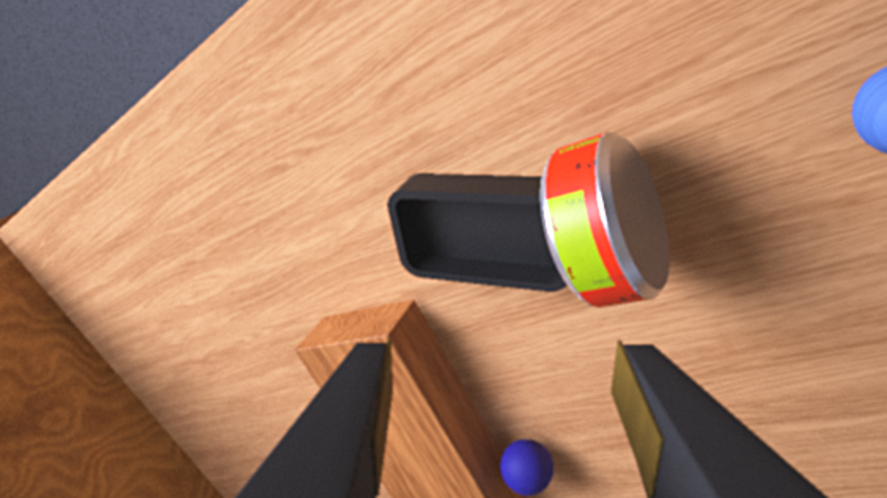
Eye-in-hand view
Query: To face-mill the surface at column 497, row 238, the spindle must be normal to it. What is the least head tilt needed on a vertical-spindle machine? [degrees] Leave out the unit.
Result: 0
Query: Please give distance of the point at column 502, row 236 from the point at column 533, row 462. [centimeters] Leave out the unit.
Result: 18.1
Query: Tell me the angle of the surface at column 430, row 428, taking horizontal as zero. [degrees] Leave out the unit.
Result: 1
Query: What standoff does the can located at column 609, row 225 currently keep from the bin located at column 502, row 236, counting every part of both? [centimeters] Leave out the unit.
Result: 1.1
